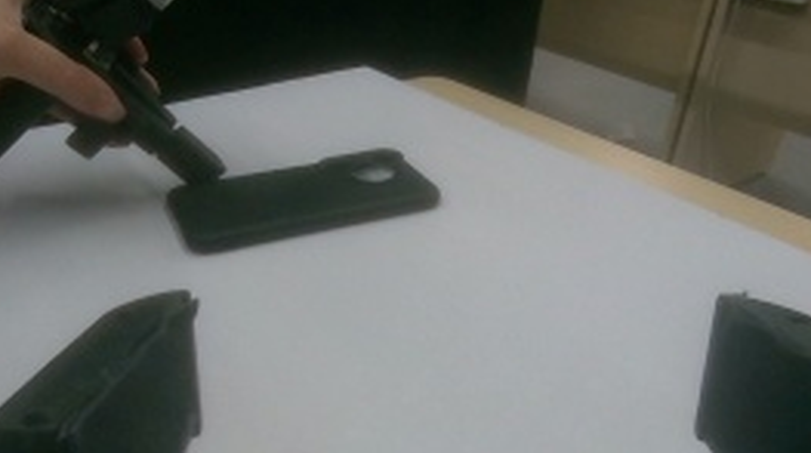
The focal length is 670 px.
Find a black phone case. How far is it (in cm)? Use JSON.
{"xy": [362, 186], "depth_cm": 44.2}
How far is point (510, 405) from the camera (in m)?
0.288
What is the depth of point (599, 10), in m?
1.792
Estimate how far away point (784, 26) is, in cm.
147.3
